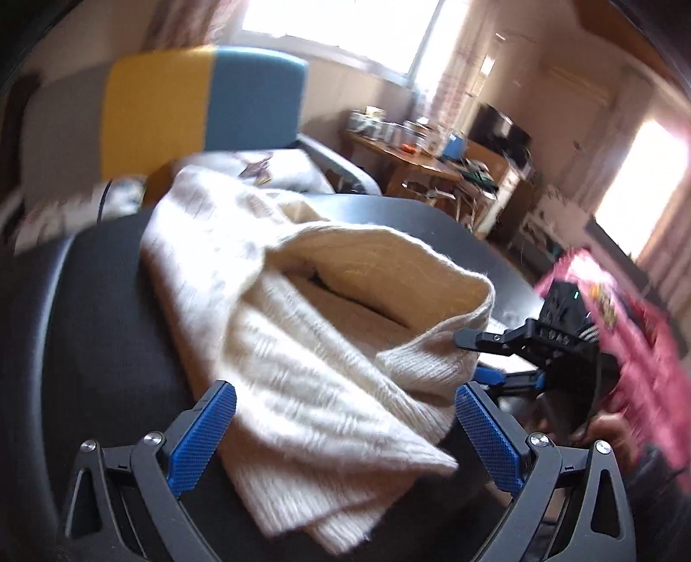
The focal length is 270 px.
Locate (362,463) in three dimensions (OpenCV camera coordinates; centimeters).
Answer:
(1.2, 10.5, 15.1)

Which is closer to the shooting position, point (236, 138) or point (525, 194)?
point (236, 138)

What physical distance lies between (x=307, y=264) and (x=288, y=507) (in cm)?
24.6

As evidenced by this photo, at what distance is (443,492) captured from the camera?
184 millimetres

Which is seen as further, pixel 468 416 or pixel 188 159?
pixel 188 159

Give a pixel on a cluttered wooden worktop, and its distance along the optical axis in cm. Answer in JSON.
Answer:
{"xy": [414, 159], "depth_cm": 108.2}

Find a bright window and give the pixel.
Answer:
[337, 30]

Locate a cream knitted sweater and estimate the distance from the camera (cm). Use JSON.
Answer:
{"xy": [276, 311], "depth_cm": 23.4}

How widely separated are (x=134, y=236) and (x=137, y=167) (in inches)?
22.93

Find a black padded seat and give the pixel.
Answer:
[99,328]

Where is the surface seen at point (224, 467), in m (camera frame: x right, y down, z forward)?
(-0.086, 0.118, 0.150)

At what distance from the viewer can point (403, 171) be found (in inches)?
41.99

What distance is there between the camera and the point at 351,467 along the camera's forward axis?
15.2 centimetres

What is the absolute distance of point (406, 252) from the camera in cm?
27.1

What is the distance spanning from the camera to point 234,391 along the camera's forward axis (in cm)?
11.1

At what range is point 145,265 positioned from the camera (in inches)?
9.87

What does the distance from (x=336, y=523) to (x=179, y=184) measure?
438 millimetres

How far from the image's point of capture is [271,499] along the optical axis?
0.430ft

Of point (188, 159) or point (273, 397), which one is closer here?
point (273, 397)

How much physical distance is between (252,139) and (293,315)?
2.793 ft

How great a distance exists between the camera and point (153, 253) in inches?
8.85
